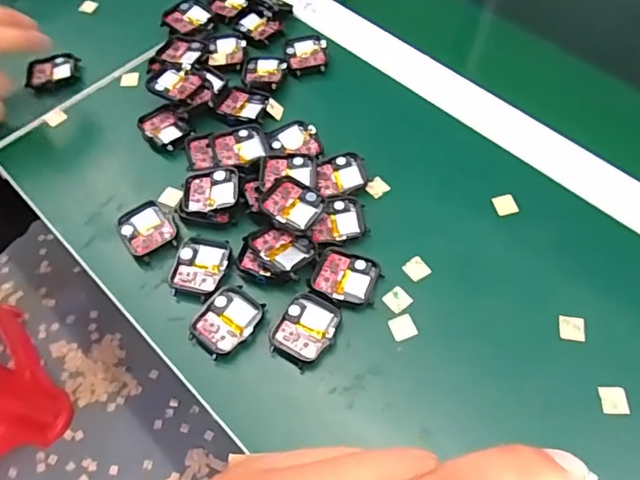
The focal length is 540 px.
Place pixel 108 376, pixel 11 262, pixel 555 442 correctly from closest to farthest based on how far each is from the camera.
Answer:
pixel 555 442
pixel 108 376
pixel 11 262

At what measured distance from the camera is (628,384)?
334 millimetres

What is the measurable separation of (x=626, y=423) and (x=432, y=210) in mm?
188

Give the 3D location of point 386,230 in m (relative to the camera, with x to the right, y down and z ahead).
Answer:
(0.049, -0.007, 0.402)

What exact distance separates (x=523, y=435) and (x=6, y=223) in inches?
29.57

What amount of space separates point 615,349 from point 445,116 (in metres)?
0.226

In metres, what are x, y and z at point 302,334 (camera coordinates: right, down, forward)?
(-0.011, 0.062, 0.358)

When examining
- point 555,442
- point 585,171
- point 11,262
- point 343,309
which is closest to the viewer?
point 555,442

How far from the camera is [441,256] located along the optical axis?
0.389 m

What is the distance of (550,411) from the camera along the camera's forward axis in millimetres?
331

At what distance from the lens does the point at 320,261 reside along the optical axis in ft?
1.244

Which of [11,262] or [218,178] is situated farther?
[11,262]

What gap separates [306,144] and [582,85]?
10.59 inches

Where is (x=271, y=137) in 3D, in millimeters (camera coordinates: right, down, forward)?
(-39, -84, 443)

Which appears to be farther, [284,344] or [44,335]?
[44,335]

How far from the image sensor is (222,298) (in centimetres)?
37.1

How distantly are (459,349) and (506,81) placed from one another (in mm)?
301

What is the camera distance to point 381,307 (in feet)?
1.213

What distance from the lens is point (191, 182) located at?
1.360 feet

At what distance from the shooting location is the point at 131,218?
16.16 inches

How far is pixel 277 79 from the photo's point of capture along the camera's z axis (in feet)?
1.574

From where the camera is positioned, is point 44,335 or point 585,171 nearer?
point 585,171

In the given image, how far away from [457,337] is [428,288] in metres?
0.039
